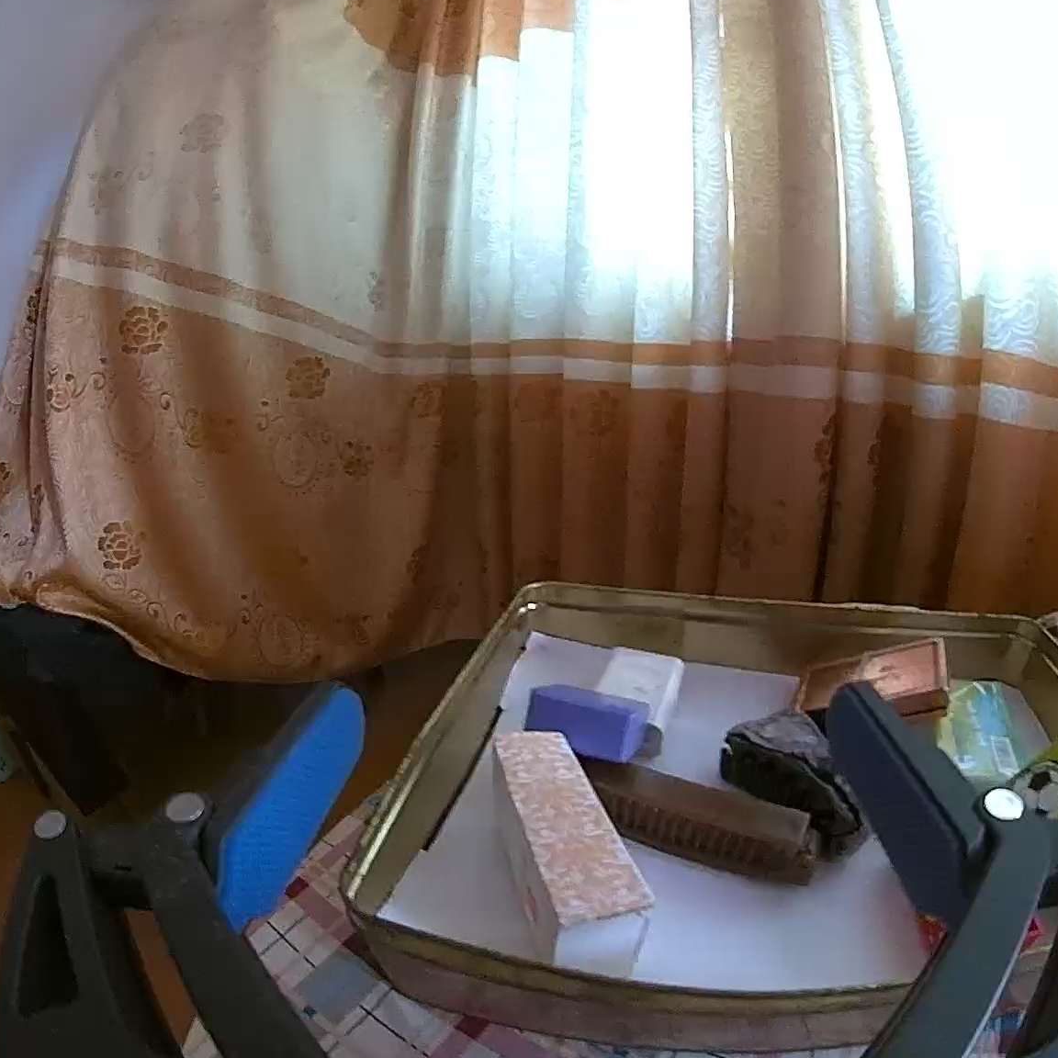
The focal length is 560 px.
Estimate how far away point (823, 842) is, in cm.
16.2
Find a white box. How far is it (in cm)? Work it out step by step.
Position in the image: (641, 679)
Edges: (603, 673), (677, 701)
Size in pixels = sqrt((677 - 603)^2 + (701 - 673)^2) = 79 px
Actual size: about 3.5 cm
Distance from the camera = focal length * actual size / size in pixels = 560 * 3.5 / 79 = 24.8 cm
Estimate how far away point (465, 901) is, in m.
0.148
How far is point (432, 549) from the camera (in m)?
1.172
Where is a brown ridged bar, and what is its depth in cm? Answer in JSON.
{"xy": [700, 815], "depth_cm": 16.5}
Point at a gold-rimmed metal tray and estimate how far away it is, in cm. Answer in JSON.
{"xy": [609, 1000], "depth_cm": 9.1}
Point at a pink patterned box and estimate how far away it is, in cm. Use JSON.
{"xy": [571, 844], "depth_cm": 13.2}
